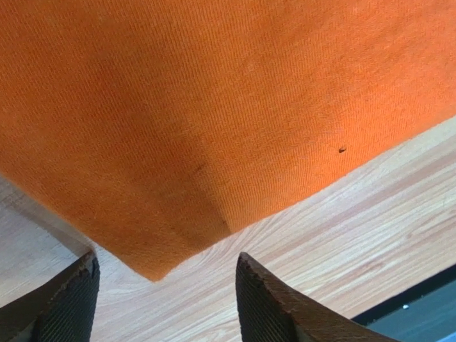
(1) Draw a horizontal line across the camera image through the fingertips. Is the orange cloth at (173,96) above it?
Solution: yes
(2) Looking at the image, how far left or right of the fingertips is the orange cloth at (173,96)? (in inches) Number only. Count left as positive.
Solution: -0.1
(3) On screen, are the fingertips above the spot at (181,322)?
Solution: yes
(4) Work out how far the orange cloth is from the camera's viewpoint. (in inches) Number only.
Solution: 4.0
